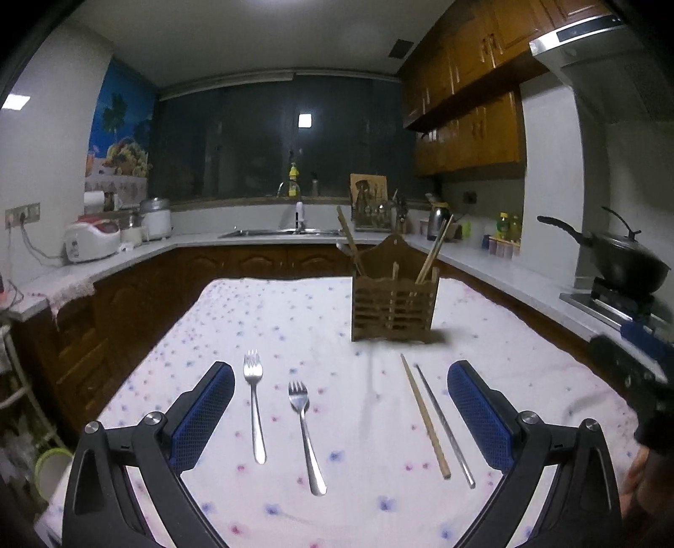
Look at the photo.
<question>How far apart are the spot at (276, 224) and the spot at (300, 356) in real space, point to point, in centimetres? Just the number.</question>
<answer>169.4</answer>
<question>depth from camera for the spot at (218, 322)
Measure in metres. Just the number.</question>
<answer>0.501</answer>
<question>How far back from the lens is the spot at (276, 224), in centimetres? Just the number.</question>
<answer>192.6</answer>
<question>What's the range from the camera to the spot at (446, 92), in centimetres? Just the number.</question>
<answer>110.4</answer>
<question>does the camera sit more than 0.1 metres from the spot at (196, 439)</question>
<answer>No</answer>
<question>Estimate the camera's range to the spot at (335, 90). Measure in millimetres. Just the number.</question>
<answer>1806</answer>
